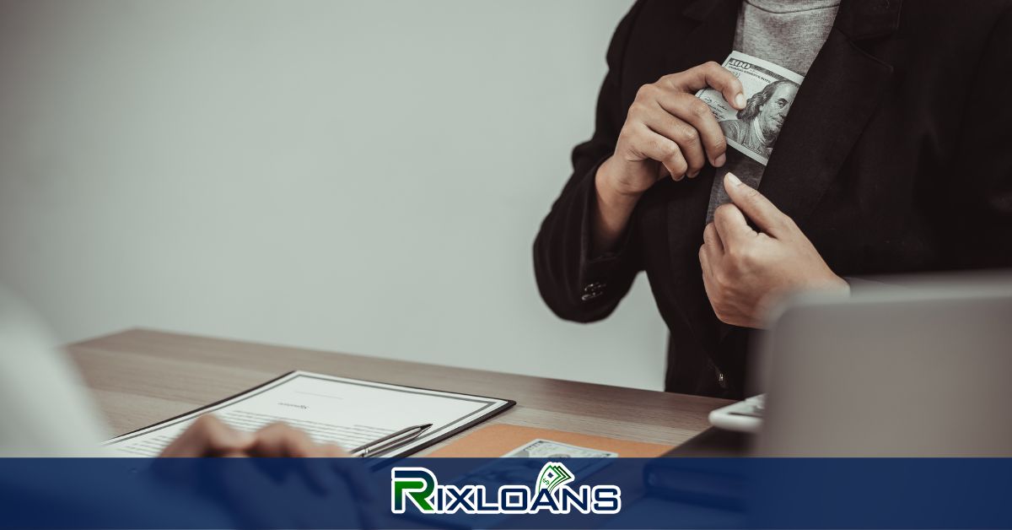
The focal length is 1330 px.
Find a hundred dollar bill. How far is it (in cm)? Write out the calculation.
Pixel: (758, 105)
Endpoints: (745, 155), (762, 60)
Size in the image = √((762 - 745)² + (155 - 60)²) = 97 px
Actual size ≈ 7.5 cm
Distance from the camera = focal length · actual size / size in the image = 1330 · 7.5 / 97 = 102.8 cm
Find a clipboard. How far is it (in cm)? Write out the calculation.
Pixel: (329, 413)
Endpoints: (107, 443), (514, 403)
Size in the image = √((514 - 107)² + (443 - 403)²) = 409 px
Actual size ≈ 29.8 cm
Distance from the camera = focal length · actual size / size in the image = 1330 · 29.8 / 409 = 96.9 cm
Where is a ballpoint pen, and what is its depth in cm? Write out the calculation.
Pixel: (390, 440)
Endpoints: (352, 454), (431, 425)
Size in the image = √((431 - 352)² + (454 - 425)²) = 84 px
Actual size ≈ 5.7 cm
Distance from the camera = focal length · actual size / size in the image = 1330 · 5.7 / 84 = 90.2 cm
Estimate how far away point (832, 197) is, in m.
1.055
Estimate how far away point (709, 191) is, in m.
1.102
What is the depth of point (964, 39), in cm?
101.9
